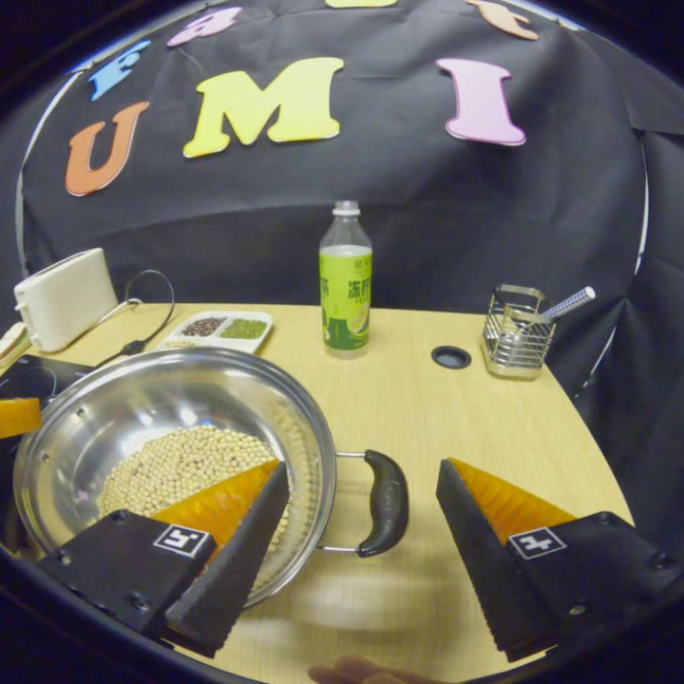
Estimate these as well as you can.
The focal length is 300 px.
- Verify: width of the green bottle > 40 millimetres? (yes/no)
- yes
